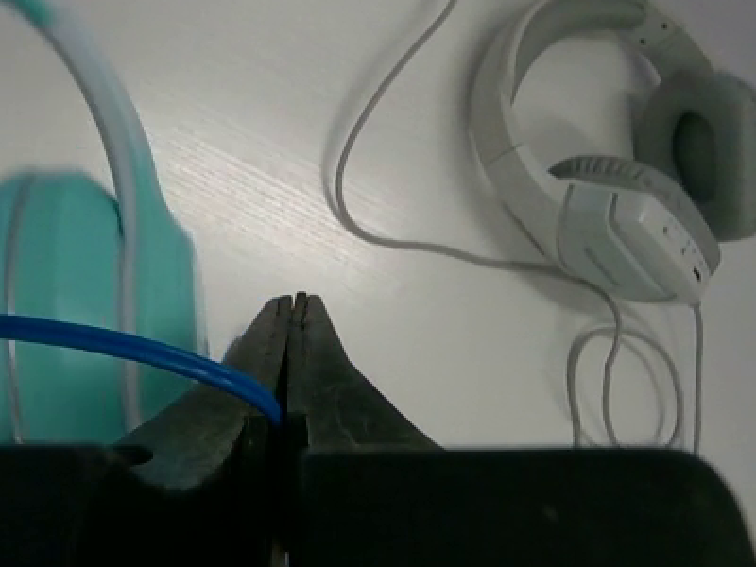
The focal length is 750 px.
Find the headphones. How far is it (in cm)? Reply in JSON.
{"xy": [639, 227], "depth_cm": 41.4}
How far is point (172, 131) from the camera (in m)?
0.41
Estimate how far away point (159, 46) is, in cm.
41.2
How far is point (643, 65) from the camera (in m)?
0.54
